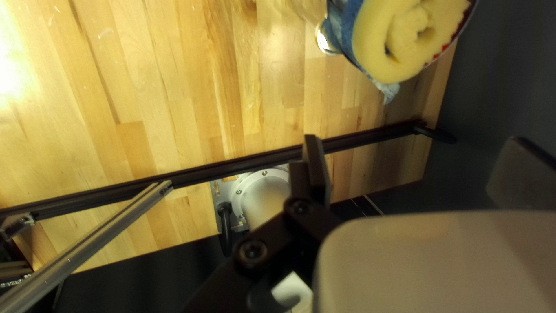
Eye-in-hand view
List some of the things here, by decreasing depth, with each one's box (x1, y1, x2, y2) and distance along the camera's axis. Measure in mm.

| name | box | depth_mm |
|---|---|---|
| black metal rail | [0, 120, 455, 220] | 433 |
| rolled yellow sponge | [352, 0, 470, 83] | 252 |

